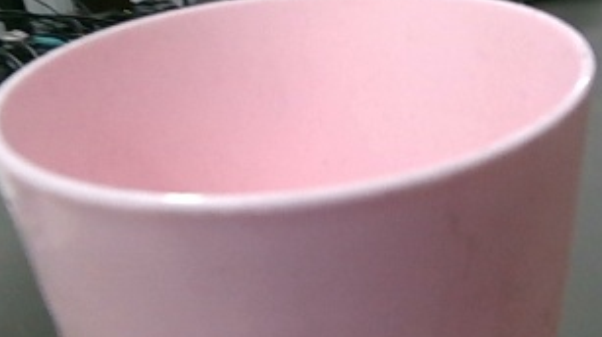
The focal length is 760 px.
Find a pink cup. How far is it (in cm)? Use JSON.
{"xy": [293, 206], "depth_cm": 6.1}
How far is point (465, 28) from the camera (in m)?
0.120
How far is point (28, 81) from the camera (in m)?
0.093
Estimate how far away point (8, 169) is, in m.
0.071
